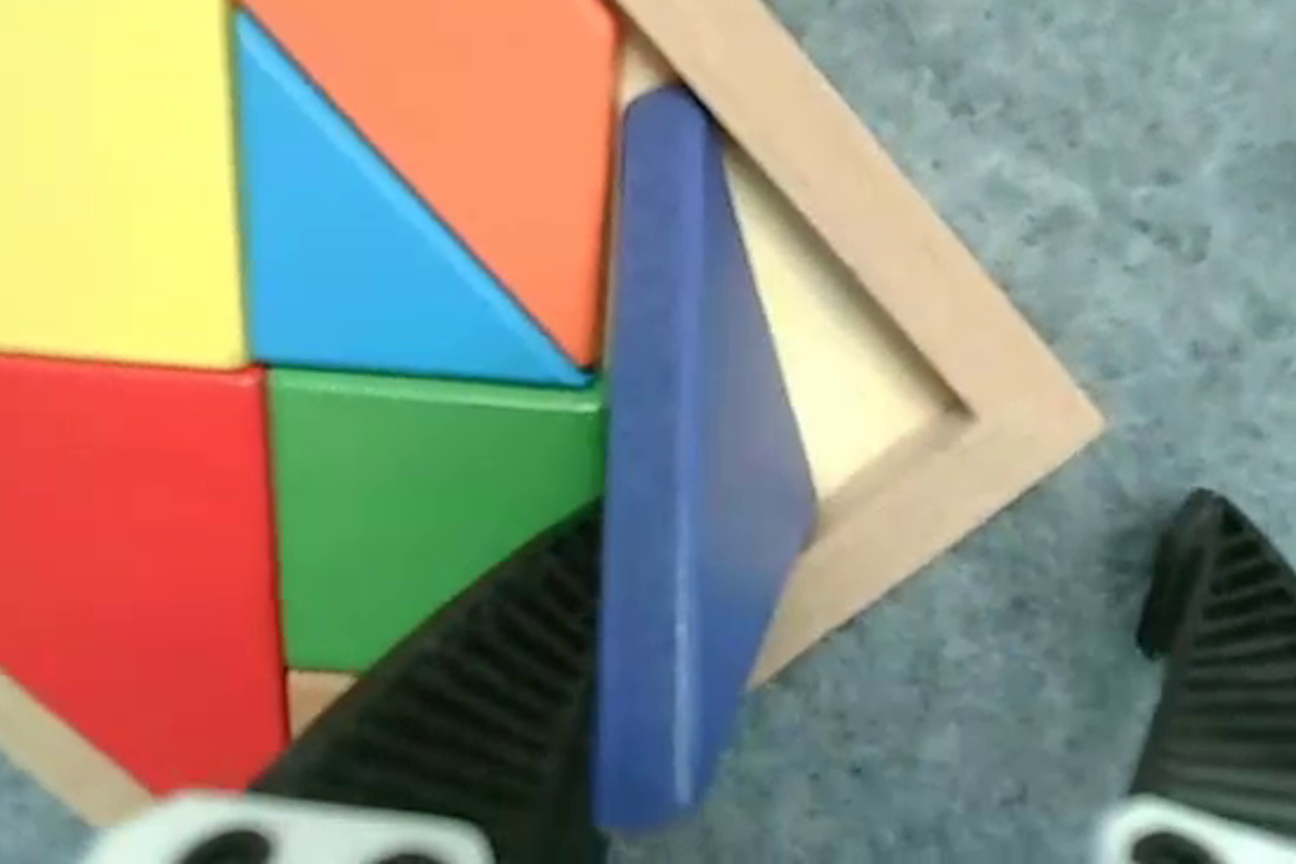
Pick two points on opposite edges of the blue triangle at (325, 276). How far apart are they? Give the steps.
True size ~ 2.3 cm
Edge pixels: (253, 344), (414, 195)
Size in pixels = sqrt((414 - 253)**2 + (344 - 195)**2) = 219 px
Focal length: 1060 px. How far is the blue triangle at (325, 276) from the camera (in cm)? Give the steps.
Distance = focal length * true size / size in pixels = 1060 * 2.3 / 219 = 11.1 cm
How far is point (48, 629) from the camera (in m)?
0.12
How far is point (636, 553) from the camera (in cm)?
8.0
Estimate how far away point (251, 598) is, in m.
0.11
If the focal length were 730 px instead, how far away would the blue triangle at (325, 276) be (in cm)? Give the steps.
Distance = focal length * true size / size in pixels = 730 * 2.3 / 219 = 7.7 cm
